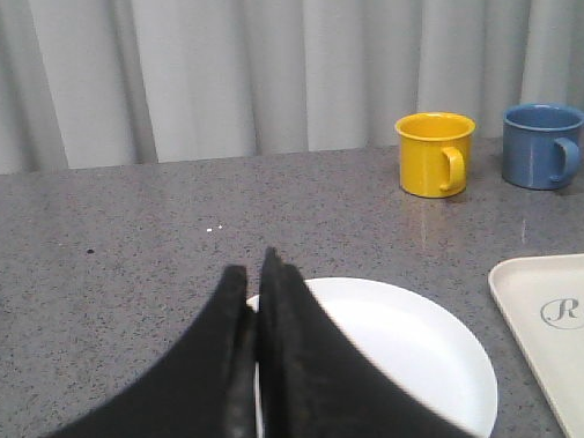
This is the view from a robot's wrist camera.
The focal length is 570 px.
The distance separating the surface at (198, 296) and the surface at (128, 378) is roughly 0.095 m.
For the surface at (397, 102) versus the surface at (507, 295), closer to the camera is the surface at (507, 295).
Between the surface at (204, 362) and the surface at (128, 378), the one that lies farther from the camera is the surface at (128, 378).
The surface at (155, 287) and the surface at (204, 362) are 0.418 m apart.
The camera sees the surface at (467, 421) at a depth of 0.337 m.
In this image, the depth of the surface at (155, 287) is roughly 0.483 m.
